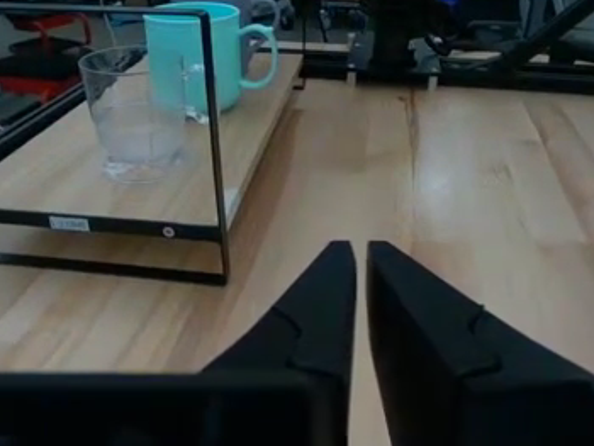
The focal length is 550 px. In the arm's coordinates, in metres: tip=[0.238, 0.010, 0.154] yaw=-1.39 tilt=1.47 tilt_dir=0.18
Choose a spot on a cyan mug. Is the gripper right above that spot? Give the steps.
Cyan mug: pixel (173, 44)
Spot straight below the gripper: below the image
Error right in the image ≈ -0.132 m
Error up in the image ≈ 0.384 m
Image right, in the arm's axes = (cos(yaw), sin(yaw)) = (cos(-1.39), sin(-1.39)) = (0.180, -0.984)
Image up, in the arm's axes = (-sin(yaw), cos(yaw)) = (0.984, 0.180)
Move = error right × image right + error up × image up = -0.132 × (0.180, -0.984) + 0.384 × (0.984, 0.180) = (0.354, 0.199) m
New position = tip + move = (0.238, 0.010) + (0.354, 0.199) = (0.592, 0.209) m
Length of the move = √(0.354² + 0.199²) = 0.406 m
Lined up (within 0.02 m)? 0.406 ≥ 0.02, so no
